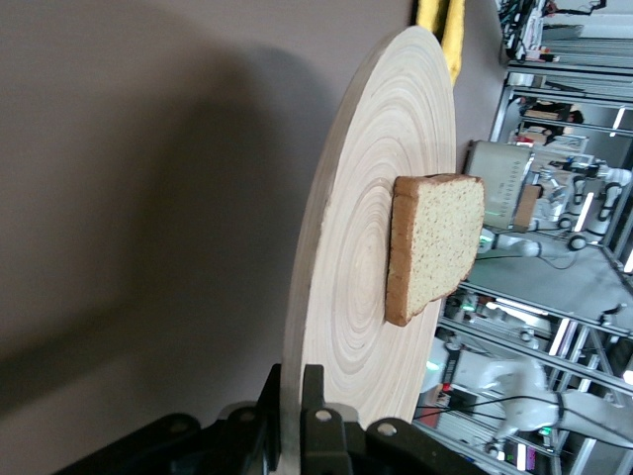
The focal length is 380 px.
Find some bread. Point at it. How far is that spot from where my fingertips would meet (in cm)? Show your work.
Where the fingertips would meet: at (295, 386), depth ≈ 16.4 cm
Bread: at (438, 210), depth ≈ 29.5 cm
Ahead = object depth - fingertip depth = 29.5 - 16.4 = 13.1 cm
Right of the fingertips ≈ 10.2 cm
Down from the fingertips ≈ -8.7 cm
Distance = sqrt(ahead^2 + right^2 + down^2) = sqrt(13.1^2 + 10.2^2 + (-8.7)^2) = 18.7 cm
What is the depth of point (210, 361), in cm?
26.9
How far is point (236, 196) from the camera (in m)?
0.248
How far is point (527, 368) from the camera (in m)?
1.126
